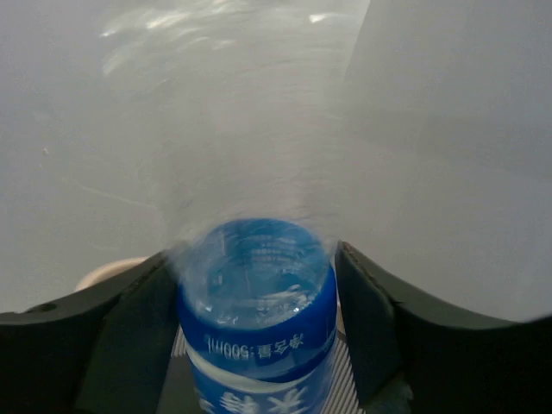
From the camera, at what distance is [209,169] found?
0.539 meters

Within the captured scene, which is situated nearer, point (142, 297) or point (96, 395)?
point (96, 395)

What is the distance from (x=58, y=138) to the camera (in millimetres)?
425

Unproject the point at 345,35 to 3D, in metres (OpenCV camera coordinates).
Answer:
(0.120, -0.306, 0.581)

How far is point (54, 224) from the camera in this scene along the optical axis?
1.482 feet

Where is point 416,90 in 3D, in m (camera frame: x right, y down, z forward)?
(0.201, -0.174, 0.482)

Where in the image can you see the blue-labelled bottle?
(255, 302)

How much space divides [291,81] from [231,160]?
0.549 ft

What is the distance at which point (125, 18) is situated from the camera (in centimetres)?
42.6

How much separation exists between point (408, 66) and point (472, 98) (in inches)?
4.93

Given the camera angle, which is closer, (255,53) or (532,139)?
(532,139)

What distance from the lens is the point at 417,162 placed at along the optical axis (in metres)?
0.461

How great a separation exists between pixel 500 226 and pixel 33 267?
583mm

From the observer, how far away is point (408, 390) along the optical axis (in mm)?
70

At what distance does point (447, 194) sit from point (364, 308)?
36.9 cm

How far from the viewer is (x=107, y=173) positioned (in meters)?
0.466

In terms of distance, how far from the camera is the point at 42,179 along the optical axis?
0.430 meters
